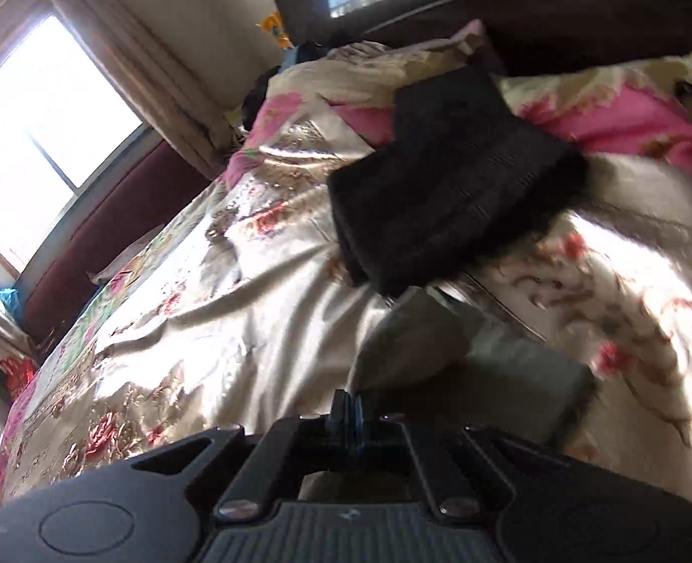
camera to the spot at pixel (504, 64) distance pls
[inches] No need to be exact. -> ~22 inches
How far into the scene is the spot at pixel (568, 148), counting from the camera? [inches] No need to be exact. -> ~10 inches
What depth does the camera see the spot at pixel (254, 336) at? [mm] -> ~398 millimetres
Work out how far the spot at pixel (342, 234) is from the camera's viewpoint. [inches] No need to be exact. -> ~14 inches
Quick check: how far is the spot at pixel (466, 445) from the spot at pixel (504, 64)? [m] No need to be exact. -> ~0.71 metres
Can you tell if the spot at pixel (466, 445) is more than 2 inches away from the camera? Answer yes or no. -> yes
